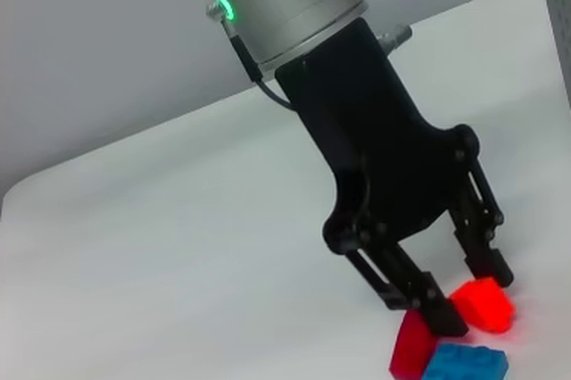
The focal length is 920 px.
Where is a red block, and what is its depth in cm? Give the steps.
Location: (483, 305)
Opposite edges: (467, 282), (503, 331)
Apparent span = sqrt((503 - 467)**2 + (331 - 282)**2) = 61 px
Real span ~ 2.7 cm
Distance from the camera = focal length * real span / apparent span = 920 * 2.7 / 61 = 40.7 cm
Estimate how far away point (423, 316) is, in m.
0.434
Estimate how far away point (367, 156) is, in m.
0.405
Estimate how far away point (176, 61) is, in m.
0.795
